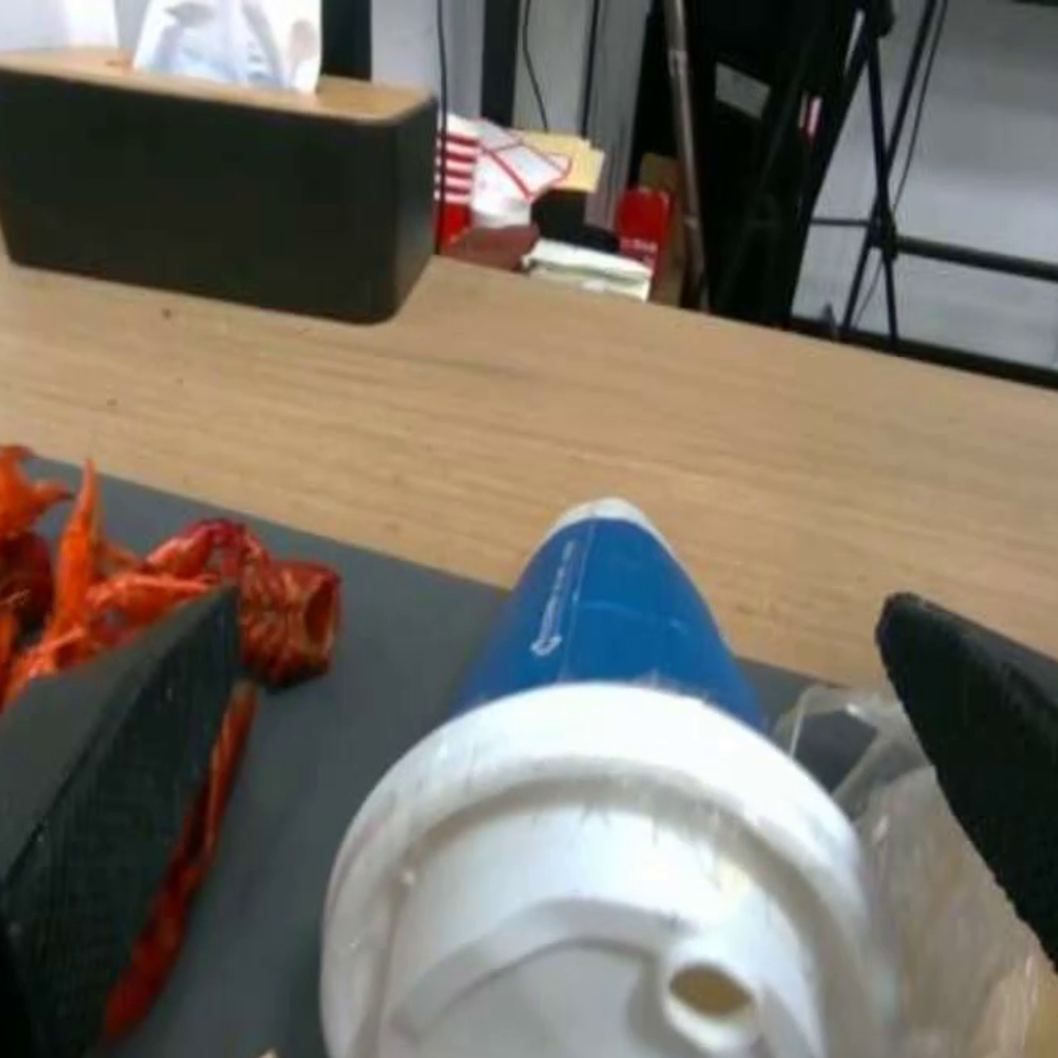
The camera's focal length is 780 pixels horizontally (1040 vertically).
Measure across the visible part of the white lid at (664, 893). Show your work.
Real size ≈ 7.5 cm
Opposite edges: (329, 893), (865, 893)
Size in pixels = 865 - 329 = 536 px
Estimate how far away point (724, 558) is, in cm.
29.6
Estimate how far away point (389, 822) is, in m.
0.110
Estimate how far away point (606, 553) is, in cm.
16.8
